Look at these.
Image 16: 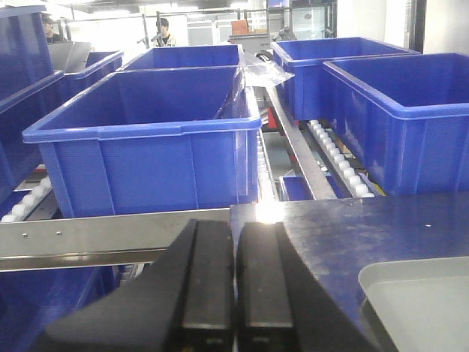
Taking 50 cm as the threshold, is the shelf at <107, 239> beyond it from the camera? Yes
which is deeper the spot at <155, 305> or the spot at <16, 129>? The spot at <16, 129>
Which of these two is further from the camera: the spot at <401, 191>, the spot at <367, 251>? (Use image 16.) The spot at <401, 191>
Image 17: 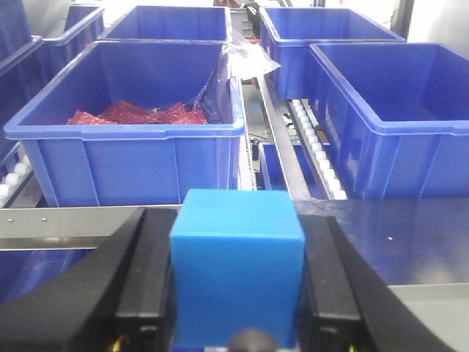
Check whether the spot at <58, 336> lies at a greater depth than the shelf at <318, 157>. No
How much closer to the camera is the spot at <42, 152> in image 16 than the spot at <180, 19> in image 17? 77.4 cm
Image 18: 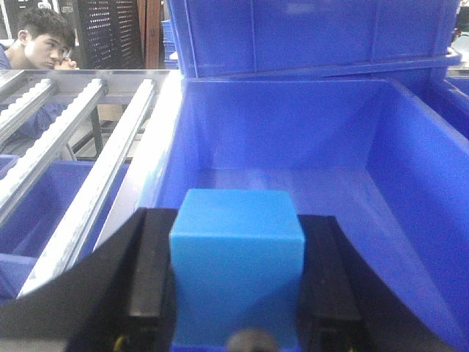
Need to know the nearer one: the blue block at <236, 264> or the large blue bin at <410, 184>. The blue block
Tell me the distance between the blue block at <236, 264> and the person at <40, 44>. 154.0 cm
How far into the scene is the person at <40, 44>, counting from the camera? 138.5 cm
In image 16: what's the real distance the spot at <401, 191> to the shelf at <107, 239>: 49.2 cm
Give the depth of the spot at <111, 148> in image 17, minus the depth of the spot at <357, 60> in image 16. -37.6 cm
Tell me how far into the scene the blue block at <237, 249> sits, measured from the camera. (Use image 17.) 9.1 cm
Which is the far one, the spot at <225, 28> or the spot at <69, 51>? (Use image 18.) The spot at <69, 51>
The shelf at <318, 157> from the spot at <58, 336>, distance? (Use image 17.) 76.4 cm
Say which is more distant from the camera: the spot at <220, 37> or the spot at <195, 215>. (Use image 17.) The spot at <220, 37>
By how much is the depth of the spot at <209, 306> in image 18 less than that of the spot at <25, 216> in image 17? 53.2 cm
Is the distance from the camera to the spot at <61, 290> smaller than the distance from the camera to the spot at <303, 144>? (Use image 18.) Yes
